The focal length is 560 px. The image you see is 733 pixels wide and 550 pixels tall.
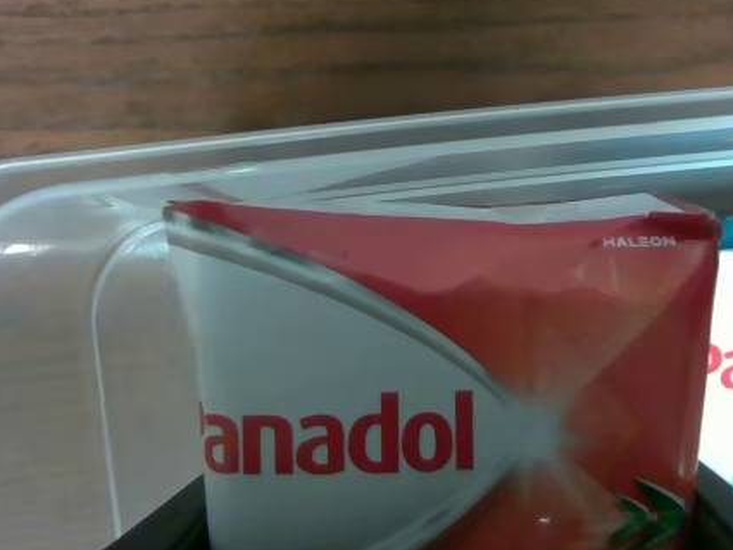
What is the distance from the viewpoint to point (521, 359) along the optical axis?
6.3cm

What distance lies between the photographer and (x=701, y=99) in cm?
16.0

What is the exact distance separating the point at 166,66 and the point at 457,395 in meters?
0.146

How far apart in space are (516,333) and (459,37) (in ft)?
0.421

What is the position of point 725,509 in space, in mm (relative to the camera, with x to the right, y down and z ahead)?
(44, 29, 63)

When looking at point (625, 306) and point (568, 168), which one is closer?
point (625, 306)

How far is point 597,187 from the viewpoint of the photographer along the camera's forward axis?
0.163 m

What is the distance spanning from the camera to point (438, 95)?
165mm

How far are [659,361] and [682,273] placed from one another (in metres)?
0.011

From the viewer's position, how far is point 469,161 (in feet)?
0.541

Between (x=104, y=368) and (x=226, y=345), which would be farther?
(x=104, y=368)

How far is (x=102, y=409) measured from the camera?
0.565 ft

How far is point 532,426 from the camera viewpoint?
6.3cm

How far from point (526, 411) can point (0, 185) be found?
0.552 ft

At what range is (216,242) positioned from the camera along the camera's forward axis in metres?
0.067

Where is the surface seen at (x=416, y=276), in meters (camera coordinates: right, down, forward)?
(0.006, 0.000, 0.064)

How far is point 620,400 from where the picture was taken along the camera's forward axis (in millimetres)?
63

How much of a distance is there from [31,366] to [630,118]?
0.624 feet

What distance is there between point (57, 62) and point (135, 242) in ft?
0.182

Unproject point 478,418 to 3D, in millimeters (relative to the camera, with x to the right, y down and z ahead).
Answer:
(13, 16, 63)
